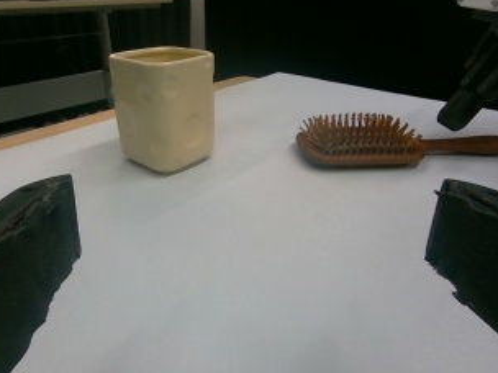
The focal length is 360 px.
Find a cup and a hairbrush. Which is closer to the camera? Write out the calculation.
Cup: at (162, 90), depth: about 31.2 cm
Hairbrush: at (357, 139), depth: about 37.3 cm
Depths: 31.2 < 37.3
Answer: cup
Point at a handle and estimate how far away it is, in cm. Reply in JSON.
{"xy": [474, 144], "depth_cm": 39.5}
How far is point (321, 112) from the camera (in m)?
0.538
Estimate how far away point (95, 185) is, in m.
0.341
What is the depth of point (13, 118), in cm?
164.8
